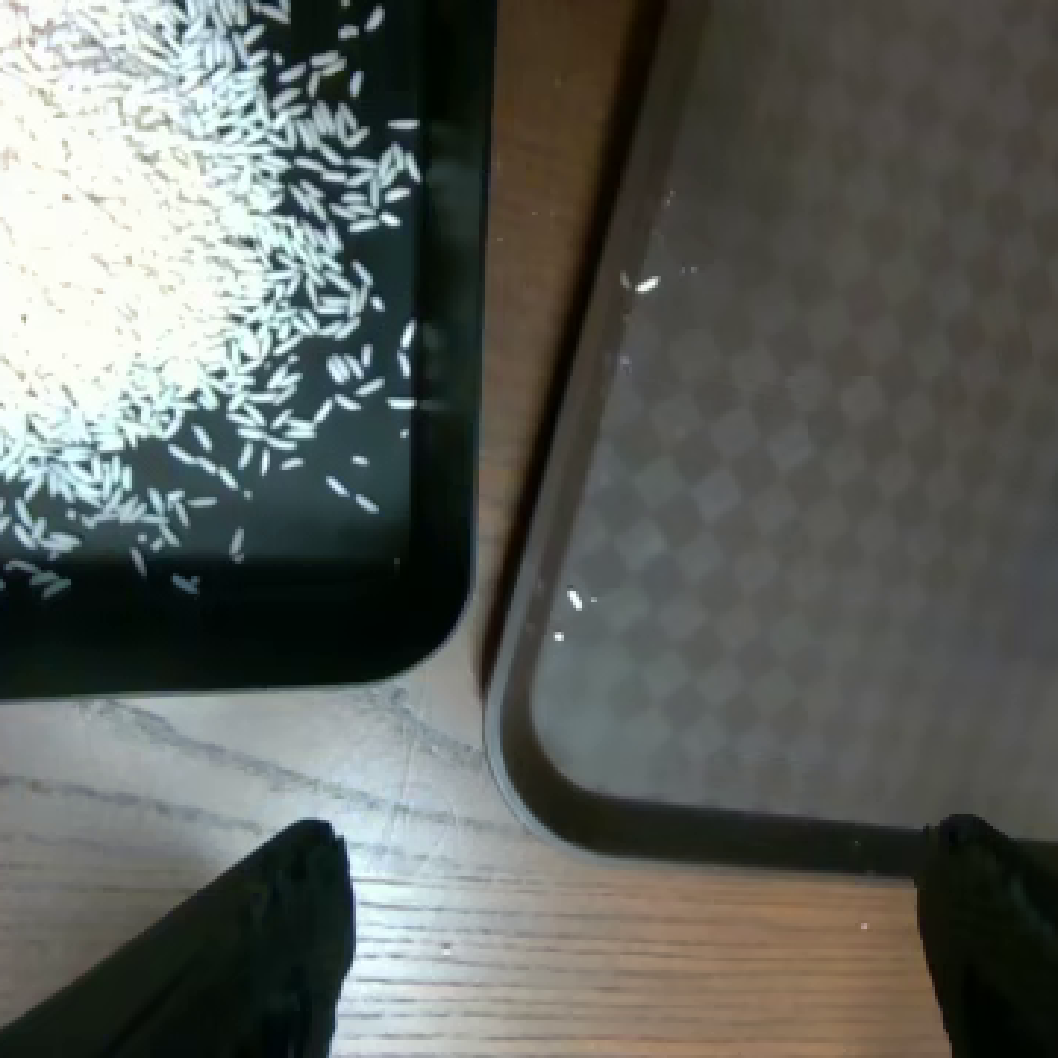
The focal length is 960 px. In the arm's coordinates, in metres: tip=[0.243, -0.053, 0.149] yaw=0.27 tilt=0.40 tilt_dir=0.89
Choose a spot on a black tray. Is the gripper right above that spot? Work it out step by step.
Black tray: at (336, 612)
Where the gripper would land: (428, 536)
Offset right in the picture ≈ -0.023 m
Offset up in the picture ≈ -0.019 m
Picture right, in the arm's axes = (cos(yaw), sin(yaw)) = (cos(0.27), sin(0.27)) = (0.964, 0.267)
Picture up, in the arm's axes = (-sin(yaw), cos(yaw)) = (-0.267, 0.964)
Move = offset right · picture right + offset up · picture up = -0.023 · (0.964, 0.267) + (-0.019) · (-0.267, 0.964) = (-0.017, -0.024) m
Goal = tip + move = (0.243, -0.053) + (-0.017, -0.024) = (0.226, -0.077) m
Length of the move = √((-0.017)² + (-0.024)²) = 0.029 m
Lined up (within 0.02 m)? 0.029 ≥ 0.02, so no
